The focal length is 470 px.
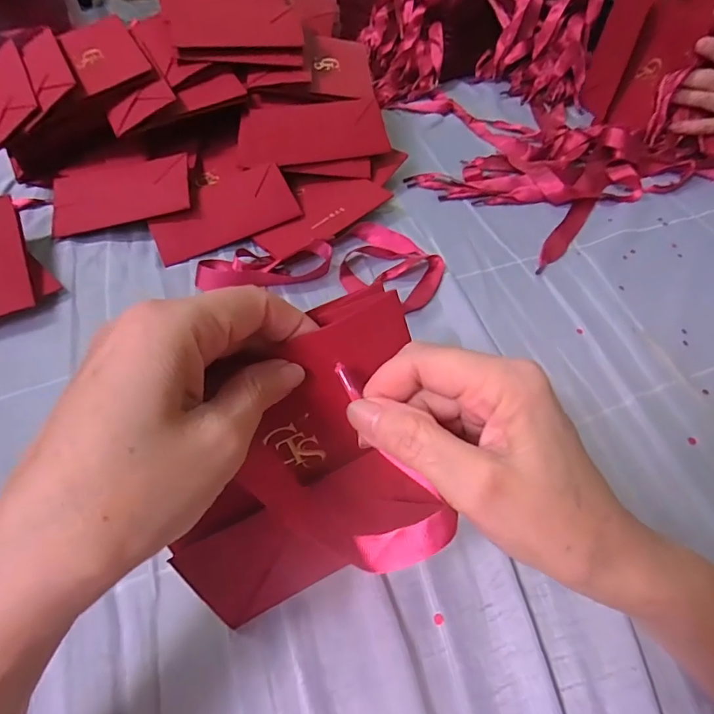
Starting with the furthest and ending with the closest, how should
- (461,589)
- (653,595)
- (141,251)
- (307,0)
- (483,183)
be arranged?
(307,0), (483,183), (141,251), (461,589), (653,595)

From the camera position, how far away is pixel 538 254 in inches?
17.50

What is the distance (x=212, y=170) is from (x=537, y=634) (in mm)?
488

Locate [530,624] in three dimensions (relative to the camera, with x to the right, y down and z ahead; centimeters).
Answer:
(9.0, 13.9, 24.2)

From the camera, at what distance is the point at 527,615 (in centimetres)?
24.5

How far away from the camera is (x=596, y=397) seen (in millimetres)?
342

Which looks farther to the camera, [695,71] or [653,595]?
[695,71]

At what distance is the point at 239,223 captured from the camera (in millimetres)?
454

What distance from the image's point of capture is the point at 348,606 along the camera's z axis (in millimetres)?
249

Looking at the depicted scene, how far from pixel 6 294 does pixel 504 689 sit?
0.443 meters

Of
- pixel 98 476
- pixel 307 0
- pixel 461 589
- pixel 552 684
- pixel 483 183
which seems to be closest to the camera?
pixel 98 476

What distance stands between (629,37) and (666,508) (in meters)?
0.580

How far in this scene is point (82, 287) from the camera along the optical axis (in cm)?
41.4

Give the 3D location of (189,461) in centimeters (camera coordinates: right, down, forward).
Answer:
(-4.6, 2.9, 12.9)

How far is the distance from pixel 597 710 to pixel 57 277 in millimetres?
496

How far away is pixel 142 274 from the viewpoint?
0.426 meters

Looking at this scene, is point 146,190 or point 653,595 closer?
point 653,595

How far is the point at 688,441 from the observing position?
1.044 feet

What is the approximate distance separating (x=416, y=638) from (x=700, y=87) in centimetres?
65.4

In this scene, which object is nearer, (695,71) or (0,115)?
(0,115)

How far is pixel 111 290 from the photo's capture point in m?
0.410

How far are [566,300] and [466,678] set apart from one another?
302mm

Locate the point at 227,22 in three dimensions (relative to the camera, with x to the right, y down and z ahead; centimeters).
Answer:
(-14.3, -37.0, 51.4)
